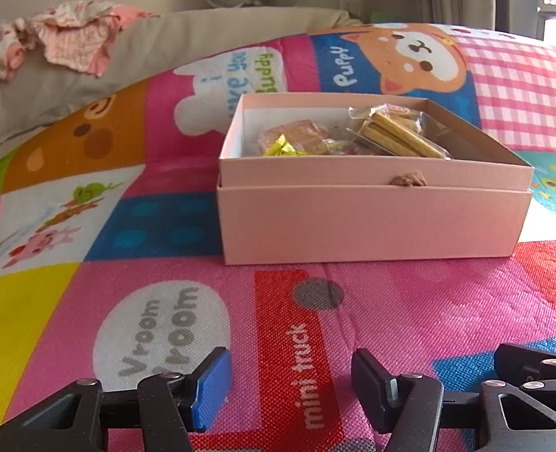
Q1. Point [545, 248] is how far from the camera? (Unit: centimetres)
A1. 24.3 centimetres.

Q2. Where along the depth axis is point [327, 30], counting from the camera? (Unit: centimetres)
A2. 48.5 centimetres.

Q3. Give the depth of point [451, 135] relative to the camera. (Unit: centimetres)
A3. 30.8 centimetres.

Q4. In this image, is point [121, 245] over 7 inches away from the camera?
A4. Yes.

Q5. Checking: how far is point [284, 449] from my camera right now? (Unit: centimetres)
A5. 12.2 centimetres.

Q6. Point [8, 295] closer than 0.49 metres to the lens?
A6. Yes.

